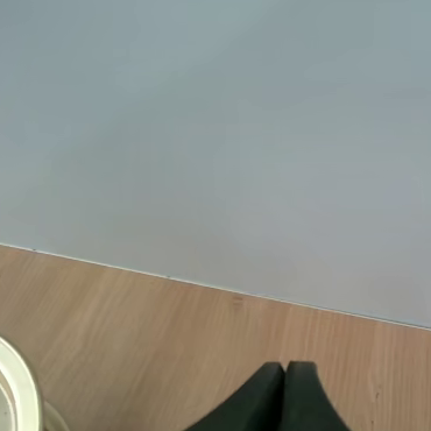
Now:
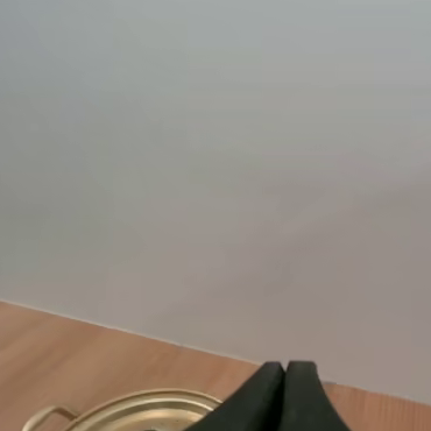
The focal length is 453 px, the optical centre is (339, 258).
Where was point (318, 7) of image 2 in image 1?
out of view
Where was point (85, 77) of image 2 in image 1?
out of view
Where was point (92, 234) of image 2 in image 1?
out of view
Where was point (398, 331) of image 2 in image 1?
[319, 238]
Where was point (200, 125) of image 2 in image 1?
out of view
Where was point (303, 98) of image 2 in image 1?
out of view
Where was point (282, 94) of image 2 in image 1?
out of view
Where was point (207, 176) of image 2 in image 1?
out of view
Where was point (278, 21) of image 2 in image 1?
out of view
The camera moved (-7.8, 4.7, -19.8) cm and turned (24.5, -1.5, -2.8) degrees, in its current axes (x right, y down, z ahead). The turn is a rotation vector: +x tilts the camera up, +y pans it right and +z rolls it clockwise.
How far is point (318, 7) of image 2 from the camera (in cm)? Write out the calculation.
In image 1: out of view, so can't triangulate
Depth ≈ 40.1 cm
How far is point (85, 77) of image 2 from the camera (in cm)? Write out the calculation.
In image 1: out of view, so can't triangulate
Depth ≈ 48.2 cm
